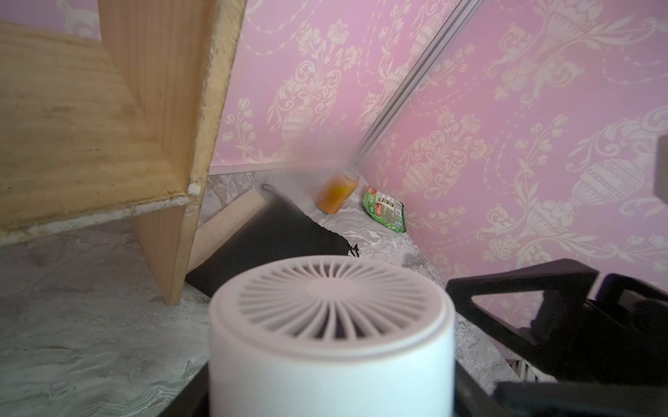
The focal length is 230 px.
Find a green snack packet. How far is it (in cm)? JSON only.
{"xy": [386, 210], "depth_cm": 69.6}
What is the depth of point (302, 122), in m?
0.577
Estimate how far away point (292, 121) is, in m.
0.554
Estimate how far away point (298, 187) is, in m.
0.591
